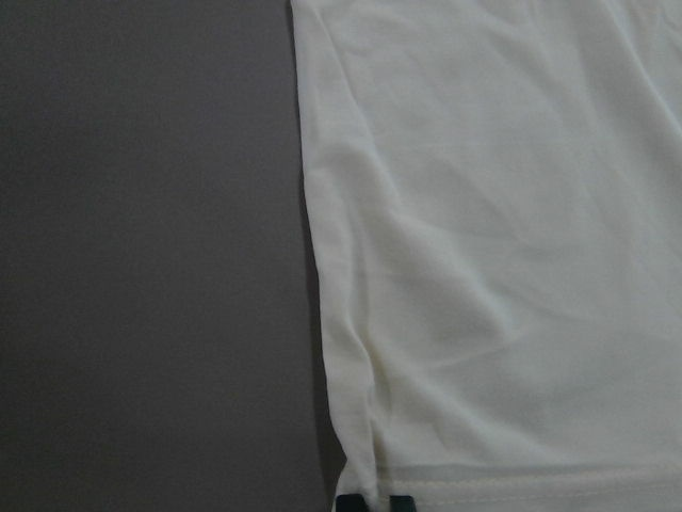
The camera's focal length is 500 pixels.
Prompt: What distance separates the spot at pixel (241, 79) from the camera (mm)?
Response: 168 millimetres

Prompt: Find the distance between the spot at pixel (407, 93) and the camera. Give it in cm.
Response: 17.8 centimetres

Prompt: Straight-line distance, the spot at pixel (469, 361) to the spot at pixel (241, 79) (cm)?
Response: 12.4 centimetres

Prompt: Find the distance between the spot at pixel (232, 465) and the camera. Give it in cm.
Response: 15.5 centimetres

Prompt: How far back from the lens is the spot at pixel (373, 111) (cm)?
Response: 17.5 centimetres

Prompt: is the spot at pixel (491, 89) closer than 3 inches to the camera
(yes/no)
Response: no

